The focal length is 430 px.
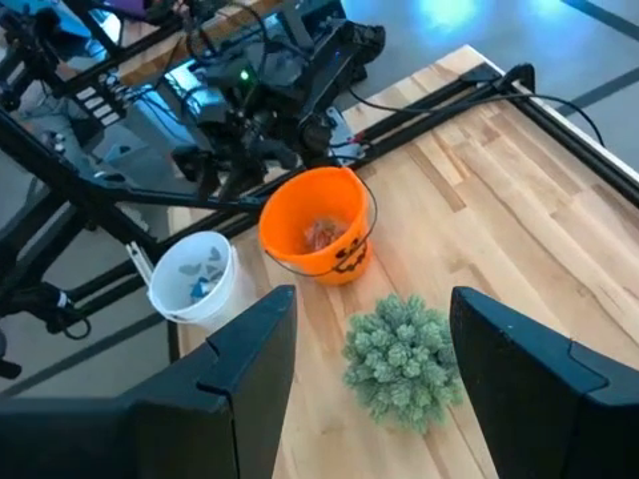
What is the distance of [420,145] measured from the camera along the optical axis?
0.80 meters

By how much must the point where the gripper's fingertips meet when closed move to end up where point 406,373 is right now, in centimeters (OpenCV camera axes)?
(7.4, 12.0, 33.4)

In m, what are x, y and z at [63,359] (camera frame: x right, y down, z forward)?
(-1.233, 0.582, 2.141)

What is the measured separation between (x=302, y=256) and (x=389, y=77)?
6.930ft

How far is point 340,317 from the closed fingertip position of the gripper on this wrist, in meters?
0.56

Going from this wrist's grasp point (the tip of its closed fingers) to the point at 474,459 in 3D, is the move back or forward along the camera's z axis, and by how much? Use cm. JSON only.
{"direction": "forward", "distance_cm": 37.6}

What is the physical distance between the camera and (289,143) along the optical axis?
746 millimetres

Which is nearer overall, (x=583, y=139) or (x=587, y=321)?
(x=587, y=321)

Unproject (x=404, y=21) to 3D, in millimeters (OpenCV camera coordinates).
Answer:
(544, -1393, 2719)

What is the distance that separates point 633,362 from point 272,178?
2.258ft

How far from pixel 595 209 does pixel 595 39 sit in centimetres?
188.8

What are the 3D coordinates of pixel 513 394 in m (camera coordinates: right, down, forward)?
(0.035, 0.028, 0.077)

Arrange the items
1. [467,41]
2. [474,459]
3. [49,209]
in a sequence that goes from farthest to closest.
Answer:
[467,41]
[49,209]
[474,459]

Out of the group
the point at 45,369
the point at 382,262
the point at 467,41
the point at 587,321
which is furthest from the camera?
the point at 467,41

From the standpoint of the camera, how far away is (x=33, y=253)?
2.804 feet

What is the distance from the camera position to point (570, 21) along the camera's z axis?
2106 mm

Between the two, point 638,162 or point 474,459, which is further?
point 638,162

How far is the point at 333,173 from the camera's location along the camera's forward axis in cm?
66.0

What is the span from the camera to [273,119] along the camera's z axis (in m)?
0.72

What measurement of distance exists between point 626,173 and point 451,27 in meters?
2.24

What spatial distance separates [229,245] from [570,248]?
0.50 meters

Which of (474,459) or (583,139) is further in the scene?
(583,139)

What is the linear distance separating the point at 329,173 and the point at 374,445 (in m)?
0.39

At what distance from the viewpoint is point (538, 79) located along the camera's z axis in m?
1.95

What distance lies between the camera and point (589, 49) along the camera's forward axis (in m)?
1.94

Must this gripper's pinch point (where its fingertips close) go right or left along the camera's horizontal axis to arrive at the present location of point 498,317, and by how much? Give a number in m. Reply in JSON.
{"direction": "right", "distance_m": 0.019}

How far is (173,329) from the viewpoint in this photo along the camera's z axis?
0.79m
